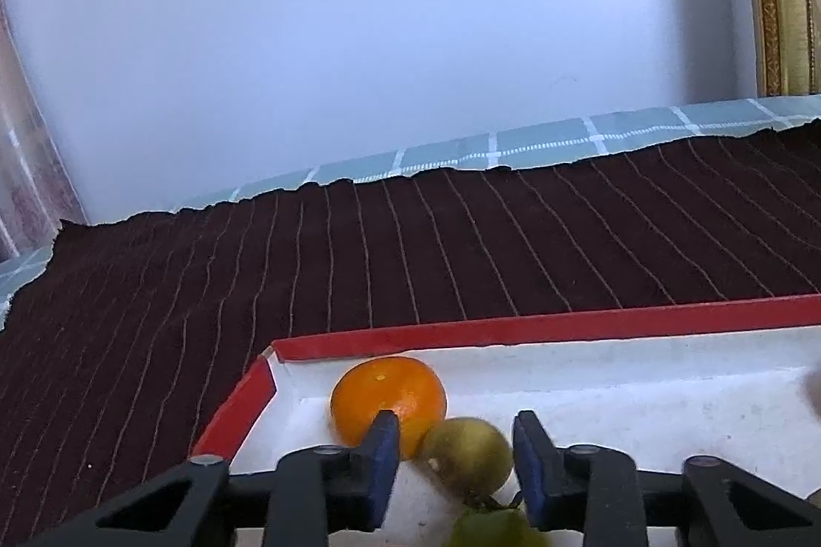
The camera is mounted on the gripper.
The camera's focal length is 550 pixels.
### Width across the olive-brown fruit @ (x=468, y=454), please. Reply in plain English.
Maybe 3.2 cm.

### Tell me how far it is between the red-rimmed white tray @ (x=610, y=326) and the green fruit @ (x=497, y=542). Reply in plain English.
About 9.6 cm, straight-line.

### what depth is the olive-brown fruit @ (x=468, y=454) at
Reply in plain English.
About 17.9 cm.

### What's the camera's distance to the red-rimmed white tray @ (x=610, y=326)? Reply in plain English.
Looks like 20.4 cm.

